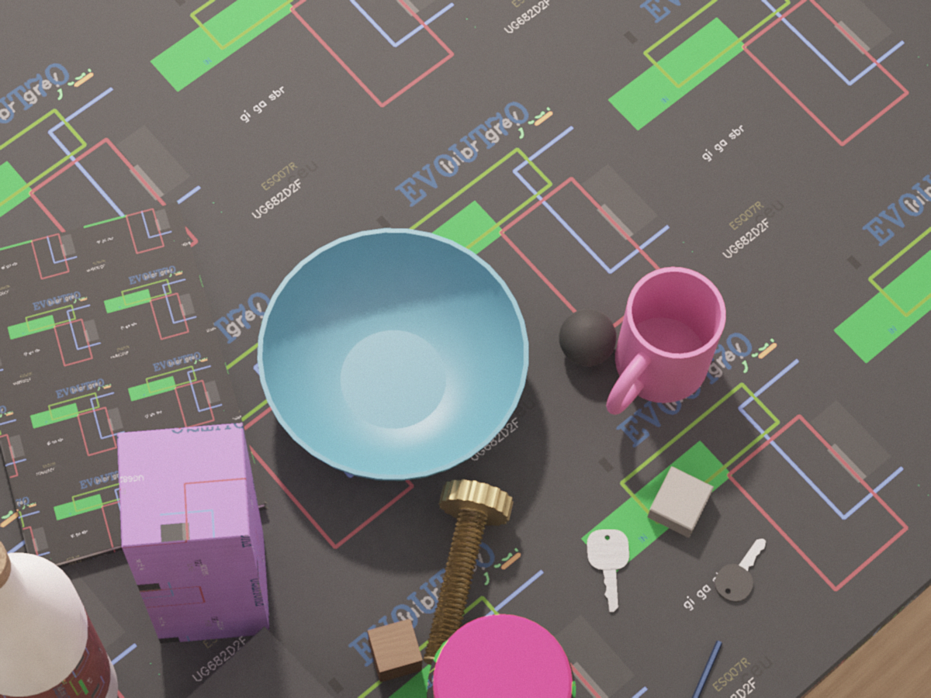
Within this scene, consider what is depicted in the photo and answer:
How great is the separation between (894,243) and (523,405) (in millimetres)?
297

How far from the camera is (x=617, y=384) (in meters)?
1.44

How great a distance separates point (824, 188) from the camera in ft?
5.15

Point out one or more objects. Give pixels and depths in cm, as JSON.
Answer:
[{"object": "bolt", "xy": [472, 520], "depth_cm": 143.4}, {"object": "block", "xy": [395, 650], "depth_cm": 140.3}]

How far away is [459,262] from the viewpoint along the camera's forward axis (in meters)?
1.49

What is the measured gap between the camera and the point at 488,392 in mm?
1483

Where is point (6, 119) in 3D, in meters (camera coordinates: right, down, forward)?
(-0.333, -0.166, 1.571)

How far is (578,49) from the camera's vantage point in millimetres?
1608

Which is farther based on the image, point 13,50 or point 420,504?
point 13,50

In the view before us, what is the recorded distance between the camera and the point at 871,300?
5.046ft

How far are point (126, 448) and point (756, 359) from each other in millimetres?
484

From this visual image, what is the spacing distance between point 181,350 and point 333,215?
0.495ft

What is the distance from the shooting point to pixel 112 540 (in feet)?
4.73

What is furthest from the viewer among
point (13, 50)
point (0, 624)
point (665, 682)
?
point (13, 50)

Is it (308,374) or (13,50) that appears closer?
(308,374)

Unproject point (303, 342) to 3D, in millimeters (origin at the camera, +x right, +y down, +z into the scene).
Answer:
(-111, -5, 1494)

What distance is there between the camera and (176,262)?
4.986ft

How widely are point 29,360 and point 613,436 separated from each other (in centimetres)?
40.4
